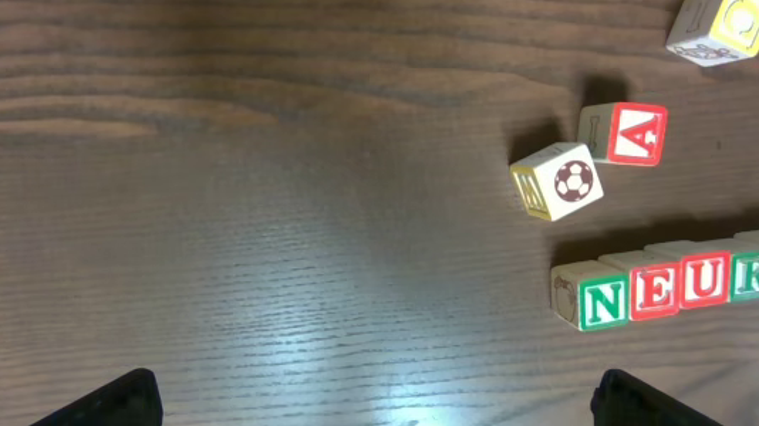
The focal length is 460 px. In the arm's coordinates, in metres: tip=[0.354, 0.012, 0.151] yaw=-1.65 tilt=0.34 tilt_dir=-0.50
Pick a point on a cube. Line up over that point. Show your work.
Cube: at (725, 19)
Spot straight below the gripper: (328, 253)
Gap right in the image ≈ 0.194 m
Gap up in the image ≈ 0.123 m
Image right, in the arm's axes = (cos(yaw), sin(yaw)) = (cos(-1.65), sin(-1.65)) = (-0.079, -0.997)
Image up, in the arm's axes = (-sin(yaw), cos(yaw)) = (0.997, -0.079)
Move = gap right × image right + gap up × image up = 0.194 × (-0.079, -0.997) + 0.123 × (0.997, -0.079) = (0.107, -0.203) m
Goal = tip + move = (0.354, 0.012) + (0.107, -0.203) = (0.461, -0.191) m
Distance to move = √(0.107² + (-0.203)²) = 0.229 m
Lined up already (within 0.02 m)? 0.229 ≥ 0.02, so no
